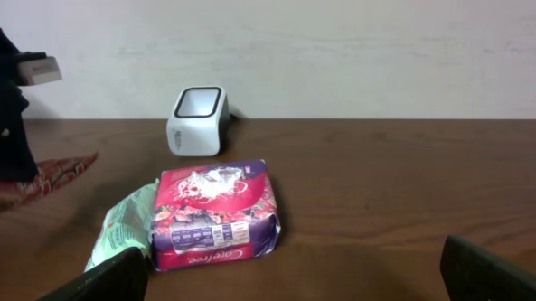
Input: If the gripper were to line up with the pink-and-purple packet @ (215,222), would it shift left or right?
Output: Left
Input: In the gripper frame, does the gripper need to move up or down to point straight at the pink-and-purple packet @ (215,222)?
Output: Down
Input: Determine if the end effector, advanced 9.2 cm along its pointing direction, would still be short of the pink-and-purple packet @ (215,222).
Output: Yes
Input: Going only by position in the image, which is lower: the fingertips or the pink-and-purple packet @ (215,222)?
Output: The fingertips
